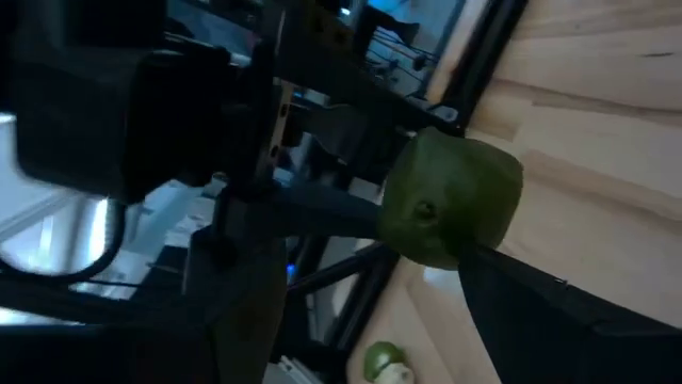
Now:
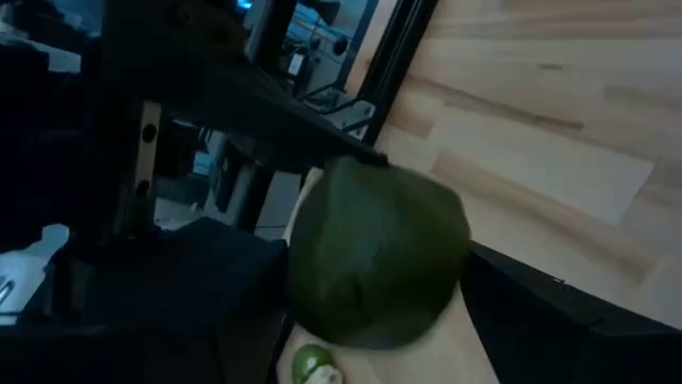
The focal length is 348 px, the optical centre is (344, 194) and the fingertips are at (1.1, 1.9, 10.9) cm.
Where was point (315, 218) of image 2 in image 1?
[407, 160]
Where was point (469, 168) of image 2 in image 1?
[559, 165]
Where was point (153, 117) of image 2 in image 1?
[287, 100]
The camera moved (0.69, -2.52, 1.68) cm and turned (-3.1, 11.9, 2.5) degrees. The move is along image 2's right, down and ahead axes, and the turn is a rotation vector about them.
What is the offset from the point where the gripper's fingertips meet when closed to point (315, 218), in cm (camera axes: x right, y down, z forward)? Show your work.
Match in image 1: (407, 160)
Lens distortion: small
With the camera's turn undone = (407, 160) rotated by (3.1, -11.9, -2.5) degrees = (332, 140)
Parallax in y = 140 − 218 = -78 px
Pixels from centre = 140 − 194 = -54 px
Depth = (focal length × move down − pixels from centre × move ahead) / parallax = (348 × (-2.52) − (-54) × 1.68) / (-78) = (-876.96 − (-90.72)) / (-78) = -786.24 / (-78) = 10.1 cm
Right of the camera = (x − centre x) × depth / focal length = (315 − 344) × 10.1 / 348 = -0.8 cm
Down from the camera = (y − centre y) × depth / focal length = (218 − 194) × 10.1 / 348 = 0.7 cm
Offset = (right, down, depth) − fingertips = (-0.8, 0.7, 10.1) − (1.1, 1.9, 10.9) = (-1.9, -1.2, -0.8) cm
Would closing now pinch that exact spot? maybe
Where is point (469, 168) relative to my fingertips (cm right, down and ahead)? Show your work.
Match in image 1: (559, 165)
Lens distortion: small
With the camera's turn undone = (559, 165) rotated by (3.1, -11.9, -2.5) degrees = (469, 143)
Parallax in y = 143 − 168 = -25 px
Pixels from centre = 143 − 194 = -51 px
Depth = (focal length × move down − pixels from centre × move ahead) / parallax = (348 × (-2.52) − (-51) × 1.68) / (-25) = (-876.96 − (-85.68)) / (-25) = -791.28 / (-25) = 31.7 cm
Right of the camera = (x − centre x) × depth / focal length = (469 − 344) × 31.7 / 348 = 11.4 cm
Down from the camera = (y − centre y) × depth / focal length = (168 − 194) × 31.7 / 348 = -2.4 cm
Offset = (right, down, depth) − fingertips = (11.4, -2.4, 31.7) − (1.1, 1.9, 10.9) = (10.3, -4.3, 20.8) cm
Would closing now pinch that exact spot? no
